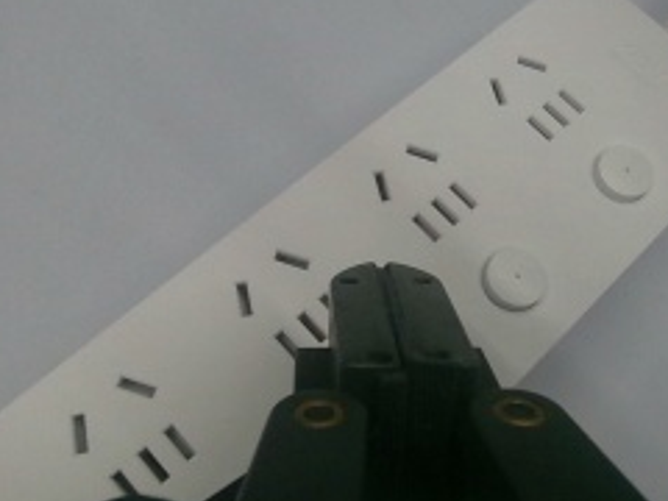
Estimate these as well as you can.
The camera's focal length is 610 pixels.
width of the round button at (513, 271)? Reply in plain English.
1.4 cm or so.
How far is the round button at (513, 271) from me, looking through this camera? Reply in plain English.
Its depth is about 13.5 cm.
